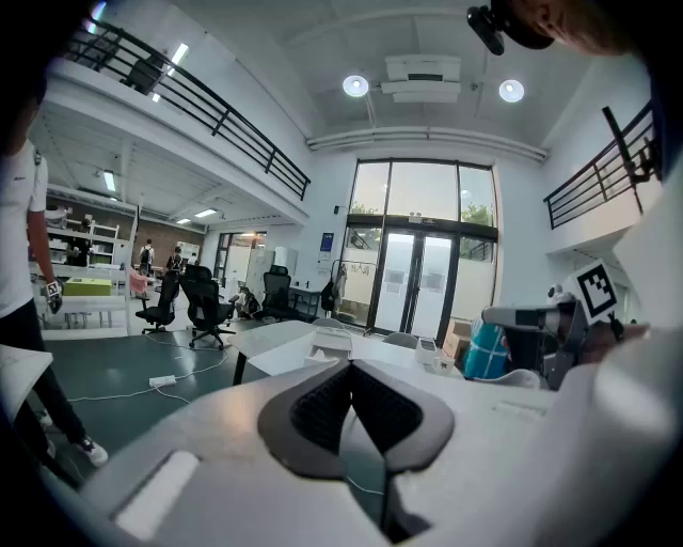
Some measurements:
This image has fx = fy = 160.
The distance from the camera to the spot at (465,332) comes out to 2.32 m.
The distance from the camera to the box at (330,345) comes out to 0.68 m.
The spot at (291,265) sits 3.76 m from the camera.
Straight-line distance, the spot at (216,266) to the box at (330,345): 6.06 m.
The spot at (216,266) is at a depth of 4.72 m.
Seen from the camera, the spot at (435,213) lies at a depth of 3.06 m.
